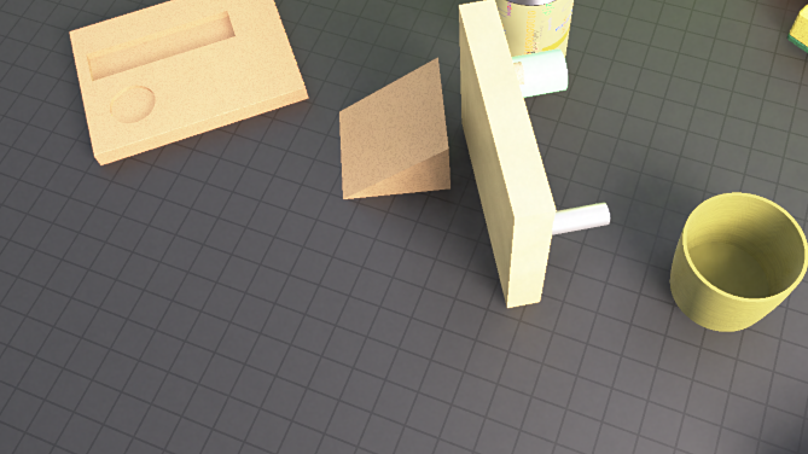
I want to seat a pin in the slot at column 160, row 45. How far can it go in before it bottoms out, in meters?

0.008

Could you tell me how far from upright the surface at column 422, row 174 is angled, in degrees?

0

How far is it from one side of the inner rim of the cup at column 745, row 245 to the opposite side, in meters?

0.080

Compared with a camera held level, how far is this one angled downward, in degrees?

63

